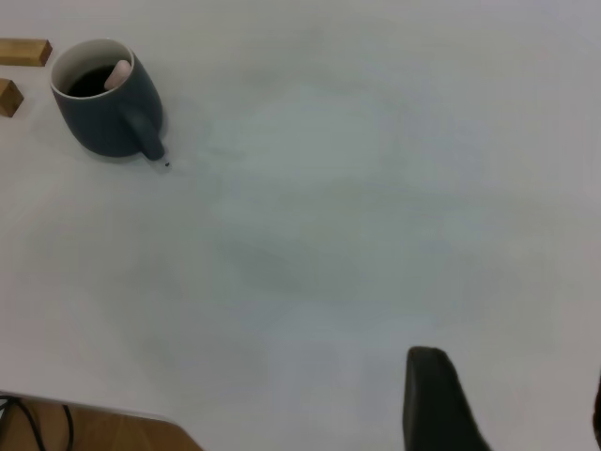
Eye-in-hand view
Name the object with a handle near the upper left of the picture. It is a dark blue-grey mug.
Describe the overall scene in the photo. A pale, mostly bare tabletop fills the view, with a dark blue-grey mug and two wooden pieces near the upper left. Black gripper parts show at the lower right, and a brown surface with a thin black cord is visible past the table's edge at the lower left.
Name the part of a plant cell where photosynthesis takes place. The chloroplast
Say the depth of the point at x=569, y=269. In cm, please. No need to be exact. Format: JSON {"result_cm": 52}
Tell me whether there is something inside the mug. Yes, there is a pinkish object inside the mug.
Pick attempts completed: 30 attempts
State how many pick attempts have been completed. 30 attempts
